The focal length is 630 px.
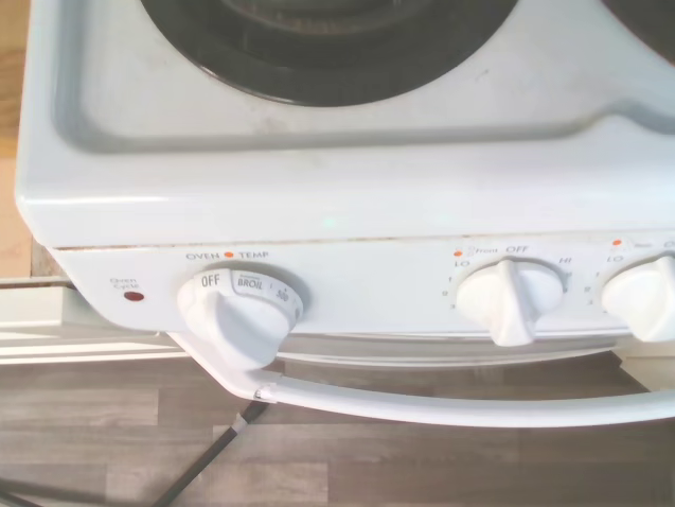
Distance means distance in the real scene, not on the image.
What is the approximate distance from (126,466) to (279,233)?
1016 mm

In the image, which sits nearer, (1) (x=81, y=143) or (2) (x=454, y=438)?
(1) (x=81, y=143)

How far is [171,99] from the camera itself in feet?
0.909

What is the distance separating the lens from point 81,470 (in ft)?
3.782

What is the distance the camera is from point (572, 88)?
0.896 feet

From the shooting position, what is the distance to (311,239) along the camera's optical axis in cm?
28.3

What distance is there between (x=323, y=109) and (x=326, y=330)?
0.129m

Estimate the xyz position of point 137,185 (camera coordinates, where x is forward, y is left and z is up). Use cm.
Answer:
(26.4, 8.2, 2.8)

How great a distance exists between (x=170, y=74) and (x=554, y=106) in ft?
0.546

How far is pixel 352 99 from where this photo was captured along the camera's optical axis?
0.899 feet

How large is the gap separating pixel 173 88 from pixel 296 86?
53 millimetres

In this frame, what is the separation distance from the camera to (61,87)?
0.275 metres

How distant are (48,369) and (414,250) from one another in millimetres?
1086

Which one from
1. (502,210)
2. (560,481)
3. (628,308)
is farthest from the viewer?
(560,481)

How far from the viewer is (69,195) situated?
264mm

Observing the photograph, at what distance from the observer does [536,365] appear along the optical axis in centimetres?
114.7

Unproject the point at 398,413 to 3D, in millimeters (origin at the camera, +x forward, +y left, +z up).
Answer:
(390, -38, -98)

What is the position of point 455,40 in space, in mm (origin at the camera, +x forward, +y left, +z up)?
(275, -51, 92)

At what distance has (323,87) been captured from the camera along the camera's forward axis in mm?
274

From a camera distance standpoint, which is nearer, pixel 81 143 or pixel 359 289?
pixel 81 143

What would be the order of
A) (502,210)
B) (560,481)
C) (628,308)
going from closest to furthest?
(502,210)
(628,308)
(560,481)

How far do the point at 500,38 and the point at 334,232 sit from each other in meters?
0.111

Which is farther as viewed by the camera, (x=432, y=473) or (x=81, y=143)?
(x=432, y=473)
